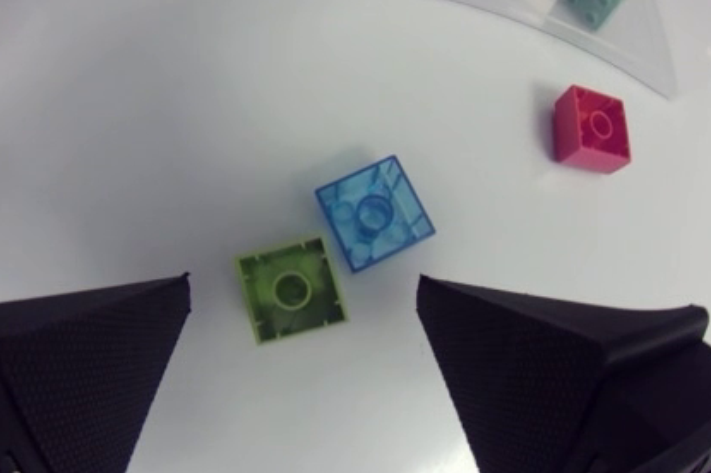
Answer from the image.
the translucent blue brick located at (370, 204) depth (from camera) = 13 centimeters
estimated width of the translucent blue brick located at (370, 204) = 3 centimeters
